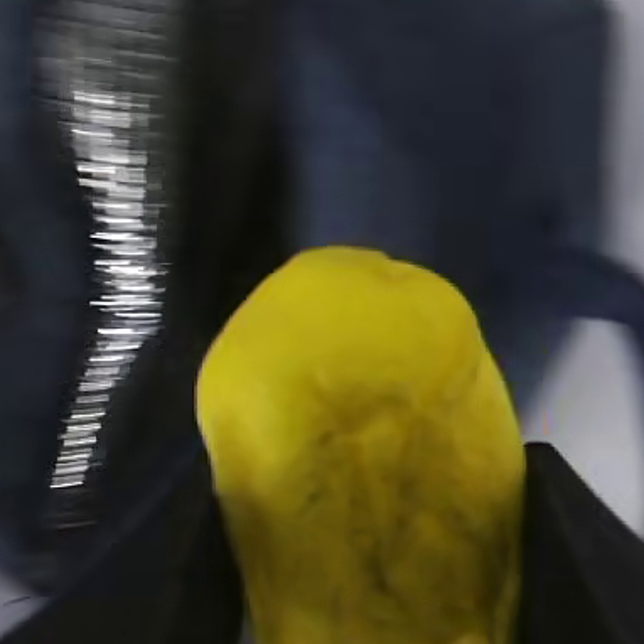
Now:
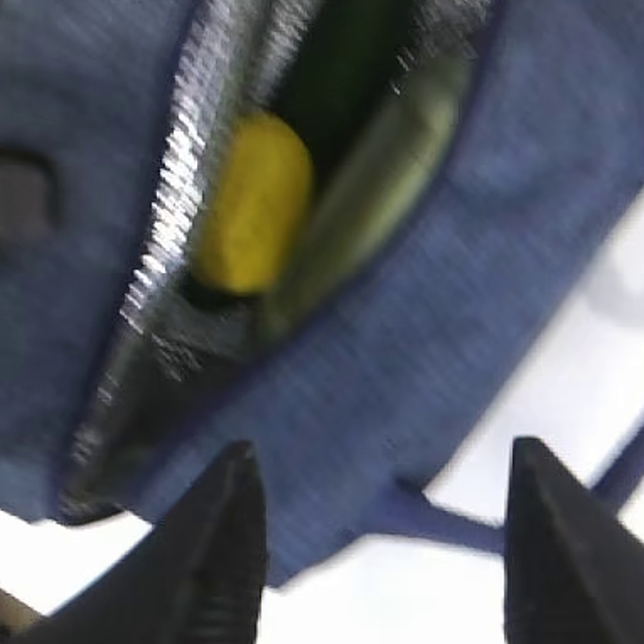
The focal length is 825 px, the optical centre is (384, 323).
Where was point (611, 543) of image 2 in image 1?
on the gripper
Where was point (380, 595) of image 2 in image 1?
hidden
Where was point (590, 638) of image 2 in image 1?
on the gripper
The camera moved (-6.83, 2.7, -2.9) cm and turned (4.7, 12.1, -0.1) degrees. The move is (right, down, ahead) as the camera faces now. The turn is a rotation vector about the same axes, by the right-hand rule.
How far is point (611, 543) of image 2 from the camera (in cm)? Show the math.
Match in image 1: it moves with the camera, so can't triangulate
Estimated depth ≈ 9.1 cm
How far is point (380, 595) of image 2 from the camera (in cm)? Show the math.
Match in image 1: hidden, so can't triangulate
Estimated depth ≈ 38.6 cm
